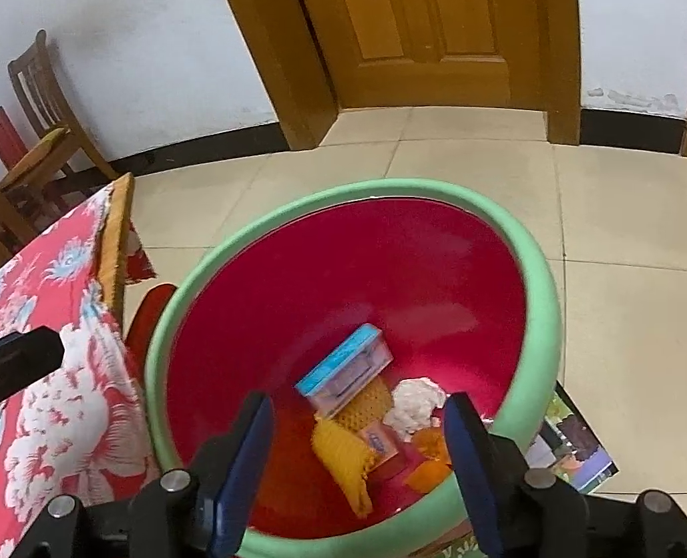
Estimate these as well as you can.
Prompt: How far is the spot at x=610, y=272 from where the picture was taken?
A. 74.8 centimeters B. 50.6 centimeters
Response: A

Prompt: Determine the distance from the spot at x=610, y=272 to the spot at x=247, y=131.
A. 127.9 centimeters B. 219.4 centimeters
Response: A

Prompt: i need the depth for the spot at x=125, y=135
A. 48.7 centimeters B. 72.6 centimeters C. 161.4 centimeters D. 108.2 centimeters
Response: C

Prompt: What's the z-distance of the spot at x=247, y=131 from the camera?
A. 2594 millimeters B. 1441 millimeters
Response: B

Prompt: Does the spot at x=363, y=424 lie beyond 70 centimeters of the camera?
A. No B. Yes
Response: A

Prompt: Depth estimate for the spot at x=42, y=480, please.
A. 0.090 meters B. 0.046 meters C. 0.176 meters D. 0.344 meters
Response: C

